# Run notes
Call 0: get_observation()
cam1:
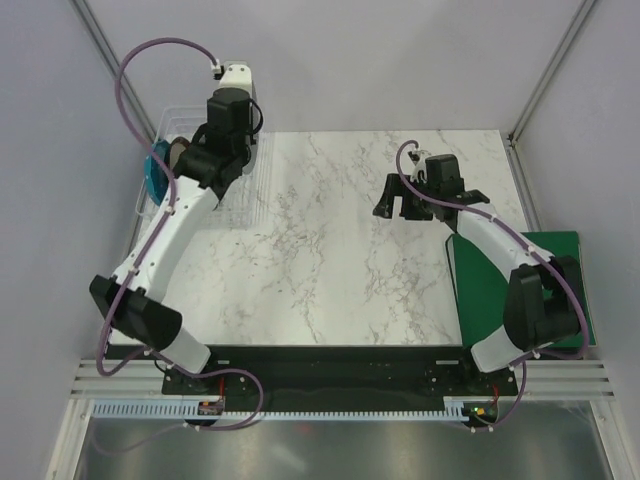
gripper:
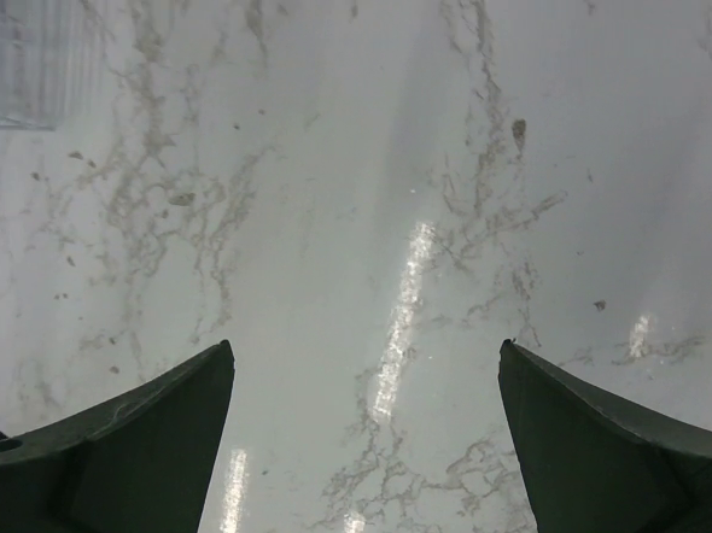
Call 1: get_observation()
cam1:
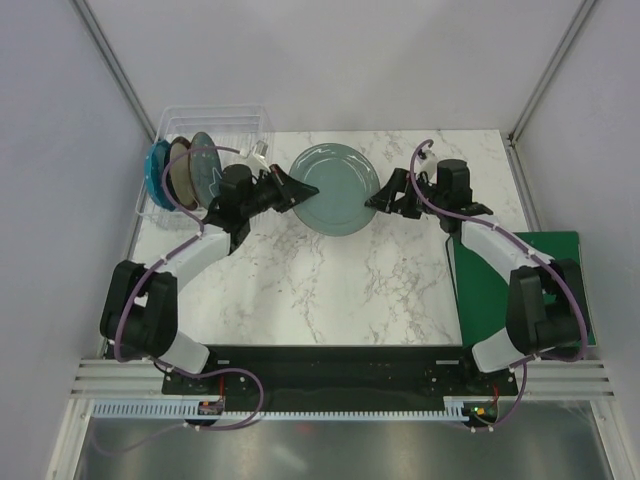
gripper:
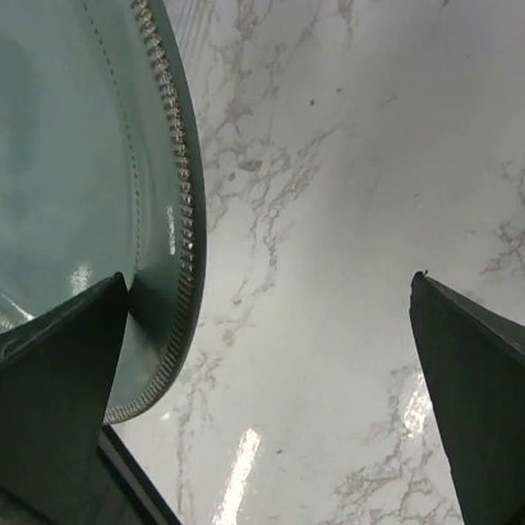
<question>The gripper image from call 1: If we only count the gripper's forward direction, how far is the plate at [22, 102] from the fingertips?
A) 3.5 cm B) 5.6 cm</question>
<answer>B</answer>
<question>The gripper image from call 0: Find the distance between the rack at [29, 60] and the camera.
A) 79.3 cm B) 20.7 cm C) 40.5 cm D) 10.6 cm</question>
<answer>C</answer>
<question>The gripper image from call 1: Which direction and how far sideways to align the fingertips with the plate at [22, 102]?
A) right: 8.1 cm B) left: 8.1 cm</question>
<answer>B</answer>
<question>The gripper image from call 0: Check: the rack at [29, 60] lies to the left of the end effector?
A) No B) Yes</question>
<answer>B</answer>
